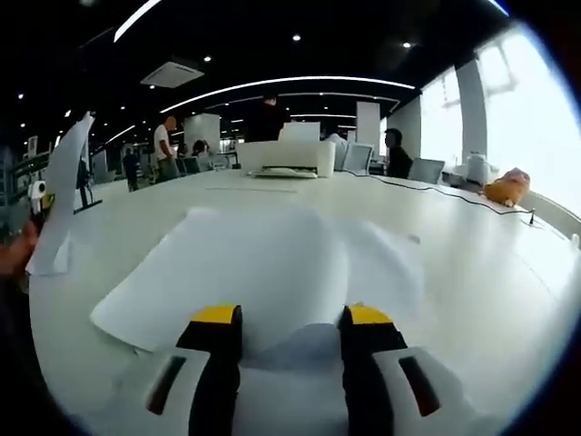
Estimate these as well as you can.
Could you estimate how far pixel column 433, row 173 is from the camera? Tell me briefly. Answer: 111.0 cm from the camera.
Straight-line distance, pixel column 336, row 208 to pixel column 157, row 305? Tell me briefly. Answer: 32.1 cm
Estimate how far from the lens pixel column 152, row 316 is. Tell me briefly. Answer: The camera is 9.9 cm from pixel column 152, row 316.
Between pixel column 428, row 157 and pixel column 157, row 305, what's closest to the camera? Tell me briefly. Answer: It's pixel column 157, row 305.
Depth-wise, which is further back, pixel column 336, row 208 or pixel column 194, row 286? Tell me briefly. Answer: Probably pixel column 336, row 208.
